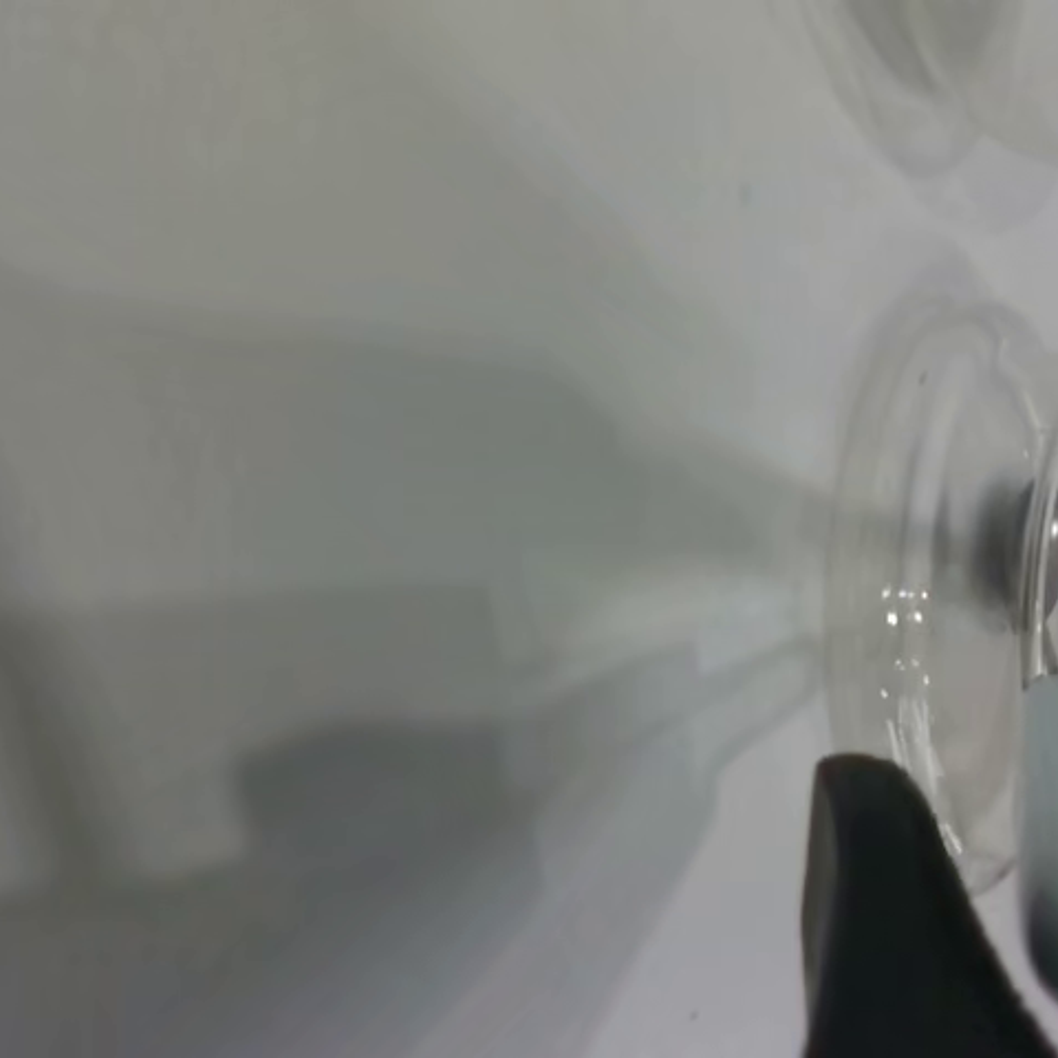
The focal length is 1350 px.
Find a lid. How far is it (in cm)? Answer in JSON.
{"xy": [997, 538], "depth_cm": 22.7}
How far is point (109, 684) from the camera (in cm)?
8.7
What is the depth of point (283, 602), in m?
0.098
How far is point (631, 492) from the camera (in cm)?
13.6
